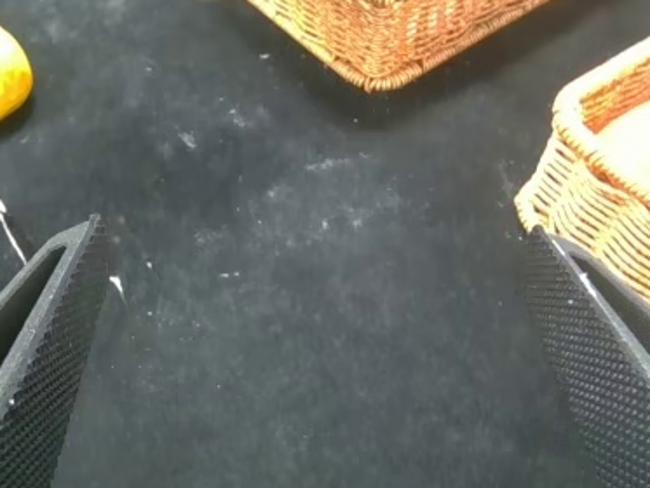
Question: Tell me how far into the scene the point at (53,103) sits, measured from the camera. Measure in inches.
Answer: 14.7

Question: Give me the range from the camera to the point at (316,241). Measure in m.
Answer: 0.303

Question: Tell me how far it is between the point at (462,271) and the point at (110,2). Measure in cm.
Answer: 34.8

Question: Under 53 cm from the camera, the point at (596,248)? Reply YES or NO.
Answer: YES.

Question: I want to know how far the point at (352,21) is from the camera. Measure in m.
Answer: 0.345

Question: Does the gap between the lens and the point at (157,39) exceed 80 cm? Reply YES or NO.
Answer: NO.

